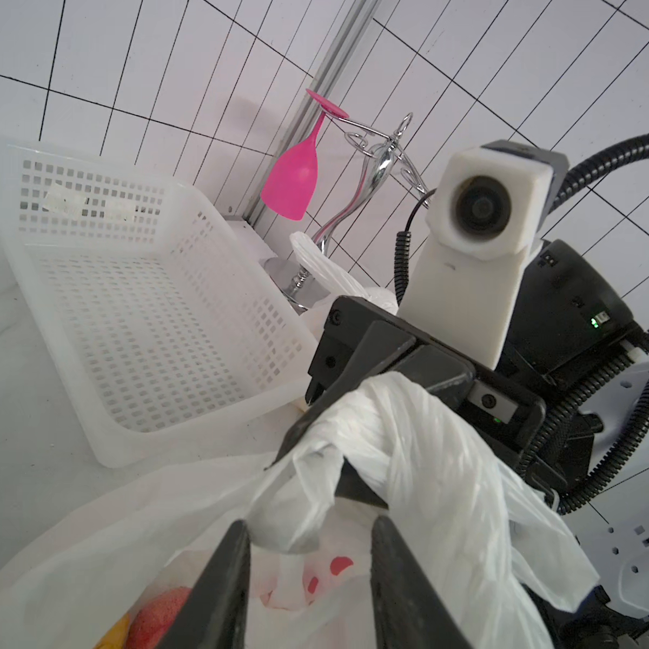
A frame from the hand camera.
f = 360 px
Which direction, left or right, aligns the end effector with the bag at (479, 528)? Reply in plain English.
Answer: Pretty sure it's right.
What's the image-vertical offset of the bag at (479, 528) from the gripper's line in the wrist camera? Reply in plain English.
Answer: Moving 4mm up aligns it.
